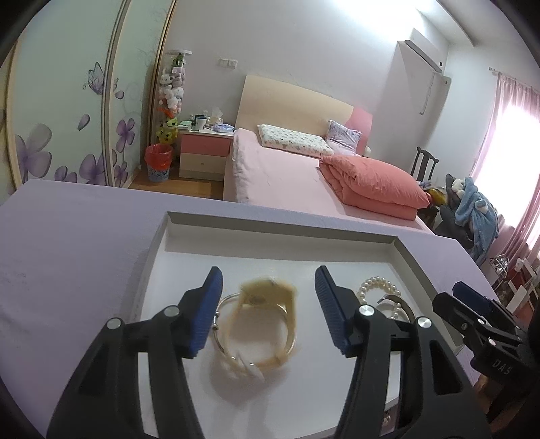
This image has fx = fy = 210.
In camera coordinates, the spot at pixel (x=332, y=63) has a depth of 63.4 inches.
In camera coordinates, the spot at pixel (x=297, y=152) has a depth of 65.2 inches.
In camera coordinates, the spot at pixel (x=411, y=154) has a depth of 93.4 inches.
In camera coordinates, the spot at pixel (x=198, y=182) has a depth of 70.4 inches.
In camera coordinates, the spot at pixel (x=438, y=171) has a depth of 80.4 inches.
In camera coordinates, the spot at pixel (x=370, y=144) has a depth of 87.5 inches.
